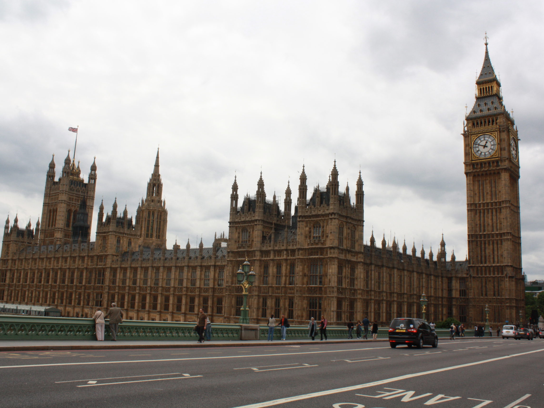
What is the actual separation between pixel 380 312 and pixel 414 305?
11.2m

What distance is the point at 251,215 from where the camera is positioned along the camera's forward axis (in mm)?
62128

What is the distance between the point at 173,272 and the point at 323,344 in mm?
48736

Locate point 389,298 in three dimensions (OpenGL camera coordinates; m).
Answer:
(15.52, -12.49, -65.13)

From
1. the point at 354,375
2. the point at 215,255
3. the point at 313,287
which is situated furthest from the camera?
the point at 215,255

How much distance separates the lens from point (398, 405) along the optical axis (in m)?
10.5

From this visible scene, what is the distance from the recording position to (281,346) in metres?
27.9

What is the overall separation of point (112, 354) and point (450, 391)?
38.7 ft

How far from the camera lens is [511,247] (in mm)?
77984

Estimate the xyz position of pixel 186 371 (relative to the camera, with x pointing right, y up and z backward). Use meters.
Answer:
(-2.45, -4.80, -14.23)

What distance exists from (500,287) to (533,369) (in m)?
64.2

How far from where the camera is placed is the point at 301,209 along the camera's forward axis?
57504 millimetres

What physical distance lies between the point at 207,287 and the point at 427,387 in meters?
60.1

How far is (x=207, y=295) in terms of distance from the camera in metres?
71.1

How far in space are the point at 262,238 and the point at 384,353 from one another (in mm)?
37111

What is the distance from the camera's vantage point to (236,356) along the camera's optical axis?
19.5m

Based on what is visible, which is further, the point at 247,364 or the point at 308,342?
the point at 308,342

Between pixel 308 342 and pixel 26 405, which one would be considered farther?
pixel 308 342

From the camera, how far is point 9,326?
20.5 metres

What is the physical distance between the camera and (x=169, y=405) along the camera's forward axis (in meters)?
9.45

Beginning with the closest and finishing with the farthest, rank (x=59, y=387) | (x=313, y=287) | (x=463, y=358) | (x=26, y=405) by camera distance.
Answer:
(x=26, y=405), (x=59, y=387), (x=463, y=358), (x=313, y=287)

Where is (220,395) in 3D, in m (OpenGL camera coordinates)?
(-1.12, -4.13, -10.70)

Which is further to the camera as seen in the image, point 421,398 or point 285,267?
point 285,267
